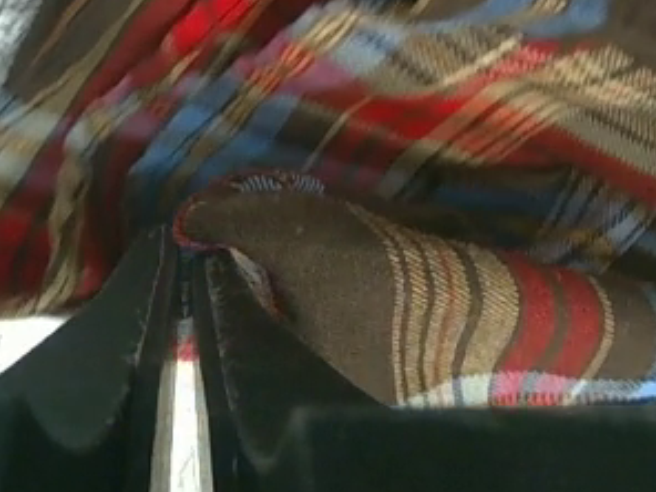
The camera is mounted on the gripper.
The point at (601, 280) is how far from the camera? Roughly is fine.
Approximately 22 cm.
How far away from the viewer does the point at (282, 76) sit? Roughly is fine.
Approximately 16 cm.
Tell me if the point at (111, 211) is nearer to the camera than 40 cm.
Yes.
